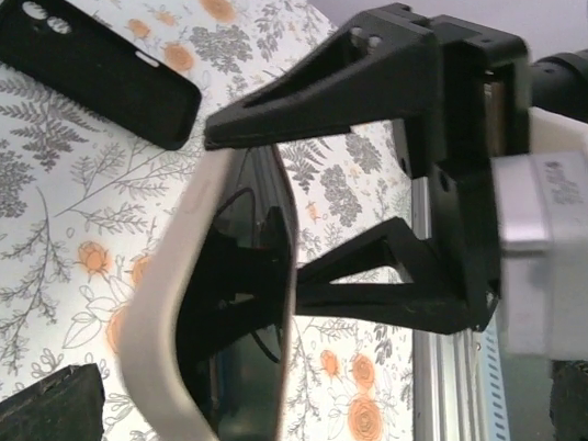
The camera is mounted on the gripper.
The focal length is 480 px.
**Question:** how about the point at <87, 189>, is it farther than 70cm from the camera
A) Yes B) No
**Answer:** B

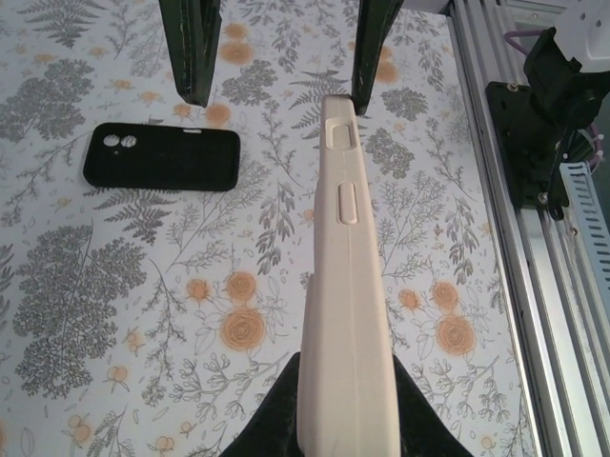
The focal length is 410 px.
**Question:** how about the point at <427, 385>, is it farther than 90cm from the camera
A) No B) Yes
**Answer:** A

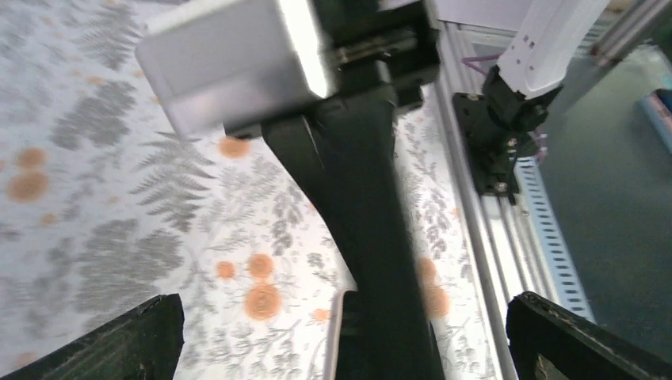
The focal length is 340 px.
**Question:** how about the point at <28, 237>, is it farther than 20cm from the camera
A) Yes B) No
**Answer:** A

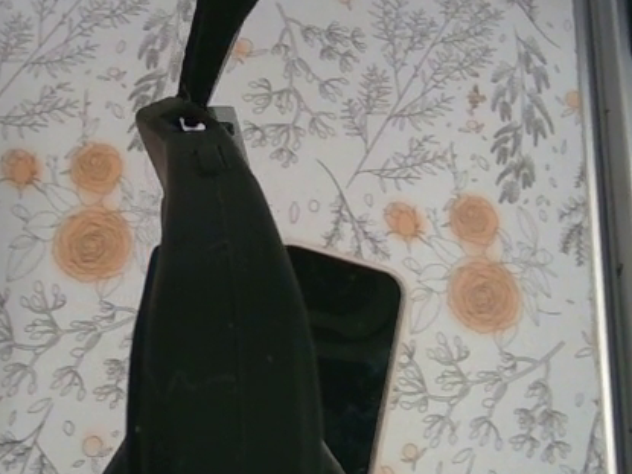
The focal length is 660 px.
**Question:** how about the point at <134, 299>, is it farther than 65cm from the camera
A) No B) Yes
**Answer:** A

